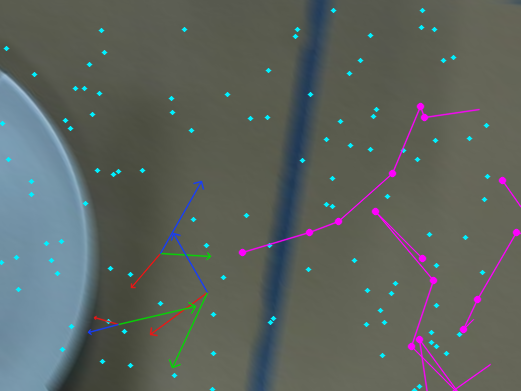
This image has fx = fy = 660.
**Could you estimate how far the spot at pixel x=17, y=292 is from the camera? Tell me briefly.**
Roughly 13.2in.

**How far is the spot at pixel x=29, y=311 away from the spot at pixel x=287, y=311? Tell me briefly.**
5.3in

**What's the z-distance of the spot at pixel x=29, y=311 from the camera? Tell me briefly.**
Estimated at 13.1in.

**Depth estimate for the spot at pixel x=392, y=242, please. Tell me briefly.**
13.9in from the camera.

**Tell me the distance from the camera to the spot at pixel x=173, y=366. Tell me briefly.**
Approximately 13.6in.

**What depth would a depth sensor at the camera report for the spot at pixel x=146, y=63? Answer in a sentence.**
It's roughly 13.6in from the lens.

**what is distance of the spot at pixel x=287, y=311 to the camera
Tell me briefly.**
Approximately 13.7in.

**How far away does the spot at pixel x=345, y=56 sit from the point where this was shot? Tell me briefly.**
Looks like 13.9in.

